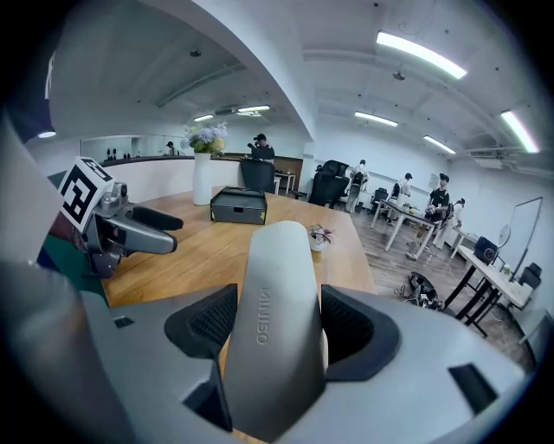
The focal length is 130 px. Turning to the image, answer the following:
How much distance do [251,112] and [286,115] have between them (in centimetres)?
130.8

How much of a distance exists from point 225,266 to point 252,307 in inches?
8.82

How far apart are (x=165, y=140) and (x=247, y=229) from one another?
276.61 inches

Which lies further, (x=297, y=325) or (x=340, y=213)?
(x=340, y=213)

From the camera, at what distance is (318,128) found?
4054 mm

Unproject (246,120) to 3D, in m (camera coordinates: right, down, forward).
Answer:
(-1.354, -4.306, 4.651)

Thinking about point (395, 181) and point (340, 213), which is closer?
point (340, 213)

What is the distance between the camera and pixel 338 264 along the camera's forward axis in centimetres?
33.7

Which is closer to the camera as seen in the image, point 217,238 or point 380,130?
point 217,238

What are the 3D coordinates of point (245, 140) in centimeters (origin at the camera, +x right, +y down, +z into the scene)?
(-140.7, -346.7, 500.7)

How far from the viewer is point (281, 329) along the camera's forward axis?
0.209ft

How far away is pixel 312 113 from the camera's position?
317.2 centimetres

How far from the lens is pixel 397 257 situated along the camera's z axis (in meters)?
1.732

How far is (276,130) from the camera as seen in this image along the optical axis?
451.6cm

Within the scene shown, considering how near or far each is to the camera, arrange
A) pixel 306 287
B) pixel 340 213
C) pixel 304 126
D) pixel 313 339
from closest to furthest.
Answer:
pixel 313 339
pixel 306 287
pixel 340 213
pixel 304 126

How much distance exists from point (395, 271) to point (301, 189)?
4.220m

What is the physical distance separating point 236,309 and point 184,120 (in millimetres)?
7755

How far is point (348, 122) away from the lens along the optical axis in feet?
11.815

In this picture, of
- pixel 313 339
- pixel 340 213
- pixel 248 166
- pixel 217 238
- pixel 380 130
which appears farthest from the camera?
pixel 380 130

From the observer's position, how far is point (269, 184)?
148.6 cm

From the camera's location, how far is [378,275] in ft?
4.404

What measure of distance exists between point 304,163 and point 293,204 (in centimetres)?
450.8

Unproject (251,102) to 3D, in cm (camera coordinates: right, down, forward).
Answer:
(-95.5, -424.4, 367.3)
